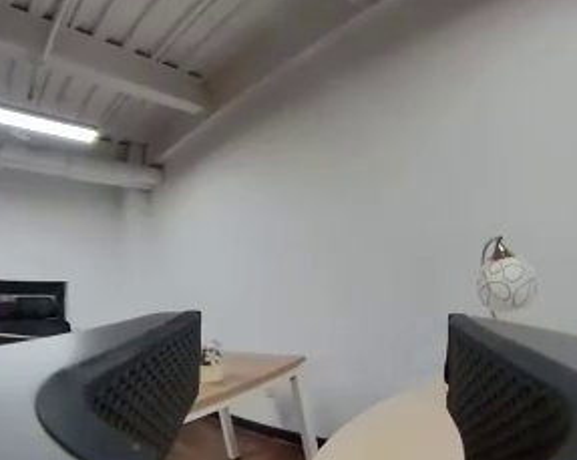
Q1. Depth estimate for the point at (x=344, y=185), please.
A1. Depth: 172.8 centimeters.

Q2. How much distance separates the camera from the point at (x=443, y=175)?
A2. Close to 134.8 centimeters.

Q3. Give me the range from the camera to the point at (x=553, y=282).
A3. 104.8 centimeters from the camera.

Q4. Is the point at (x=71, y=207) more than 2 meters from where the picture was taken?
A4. yes

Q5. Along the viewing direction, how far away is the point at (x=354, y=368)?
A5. I'd estimate 172.1 centimeters.

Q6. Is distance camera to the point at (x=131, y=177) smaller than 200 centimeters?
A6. no

